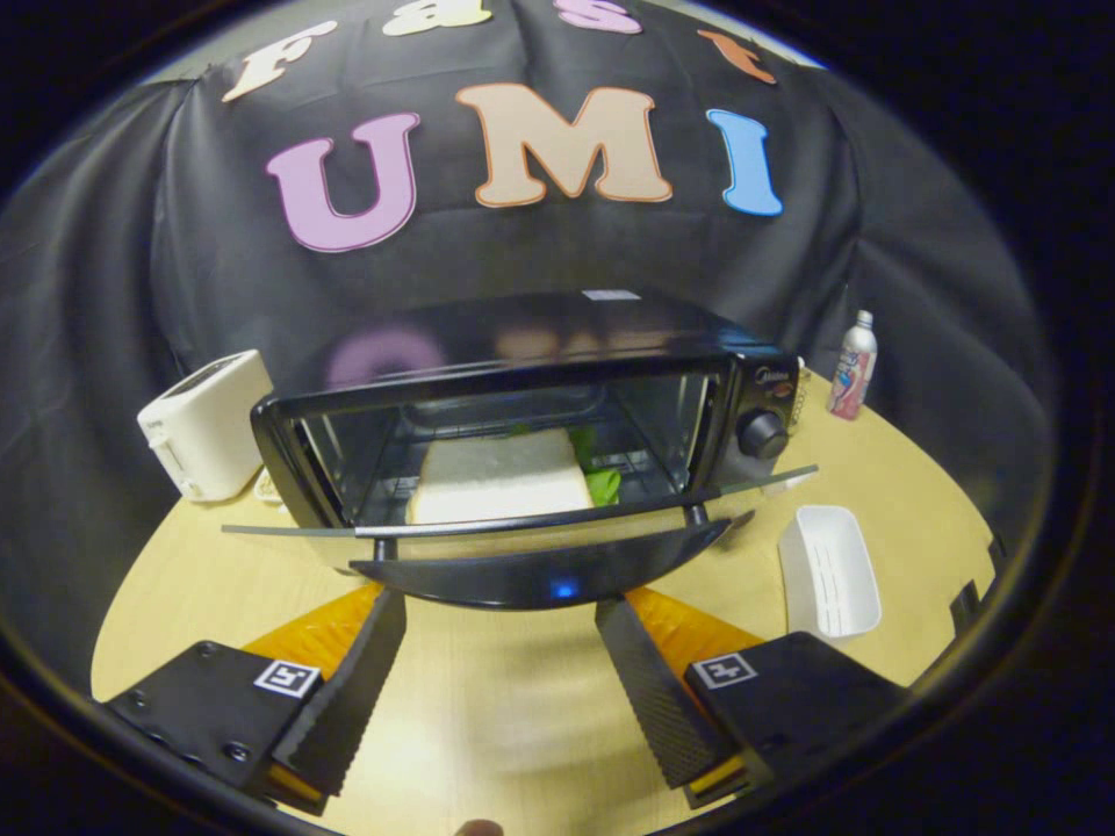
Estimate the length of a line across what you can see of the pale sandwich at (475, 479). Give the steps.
Real size ≈ 10.6 cm
Opposite edges: (417, 485), (581, 469)
Size in pixels = √((581 - 417)² + (485 - 469)²) = 165 px
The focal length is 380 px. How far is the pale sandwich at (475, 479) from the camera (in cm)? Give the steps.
Depth = focal length × real size / size in pixels = 380 × 10.6 / 165 = 24.4 cm
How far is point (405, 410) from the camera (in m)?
0.40
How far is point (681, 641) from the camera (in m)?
0.08
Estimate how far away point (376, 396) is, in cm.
18.8
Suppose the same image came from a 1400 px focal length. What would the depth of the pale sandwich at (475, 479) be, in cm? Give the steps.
Depth = focal length × real size / size in pixels = 1400 × 10.6 / 165 = 89.9 cm
